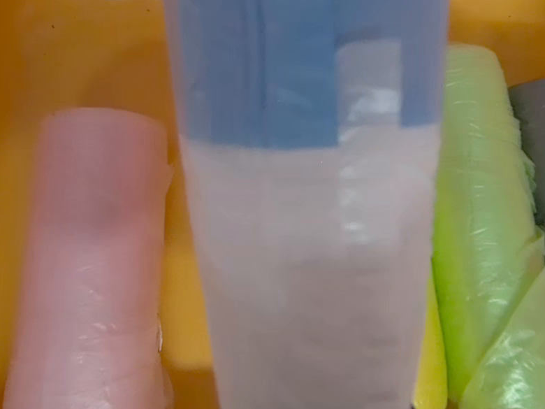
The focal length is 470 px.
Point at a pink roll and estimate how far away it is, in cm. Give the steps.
Position in the image: (84, 402)
Opposite edges: (18, 315), (158, 332)
Apparent span = √((158 − 18)² + (332 − 315)²) = 141 px
Physical span ≈ 4.9 cm
Depth = focal length × physical span / apparent span = 470 × 4.9 / 141 = 16.3 cm
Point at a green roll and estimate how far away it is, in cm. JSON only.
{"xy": [498, 288], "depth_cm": 18.0}
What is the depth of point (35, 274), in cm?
16.9
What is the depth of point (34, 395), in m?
0.159
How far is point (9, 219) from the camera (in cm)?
20.4
